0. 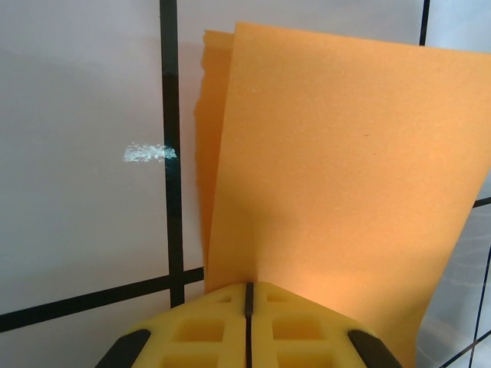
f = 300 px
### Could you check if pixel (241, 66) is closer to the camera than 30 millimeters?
No

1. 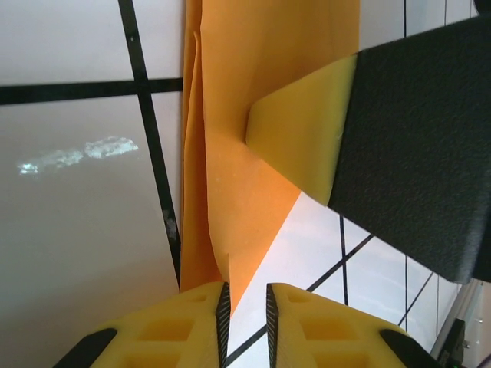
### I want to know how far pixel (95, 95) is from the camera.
74 millimeters

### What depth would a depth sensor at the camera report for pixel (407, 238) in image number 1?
63 millimeters

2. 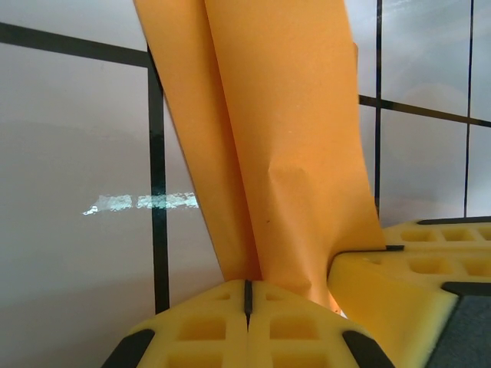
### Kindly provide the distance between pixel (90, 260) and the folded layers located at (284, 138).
57 millimeters

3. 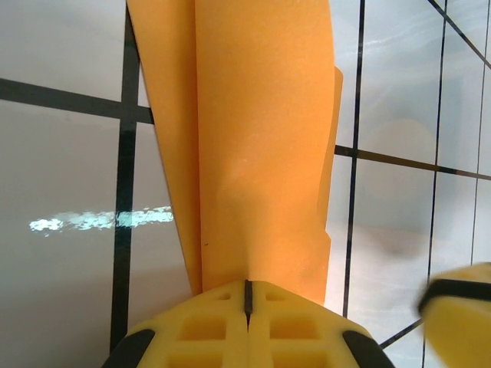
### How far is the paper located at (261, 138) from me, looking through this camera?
83 millimeters

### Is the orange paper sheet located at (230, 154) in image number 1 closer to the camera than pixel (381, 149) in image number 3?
Yes

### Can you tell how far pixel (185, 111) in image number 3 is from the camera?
81 millimeters

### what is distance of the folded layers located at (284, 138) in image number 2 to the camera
83 millimeters

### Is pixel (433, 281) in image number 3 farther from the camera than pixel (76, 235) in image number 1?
Yes

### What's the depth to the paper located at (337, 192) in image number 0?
93 millimeters

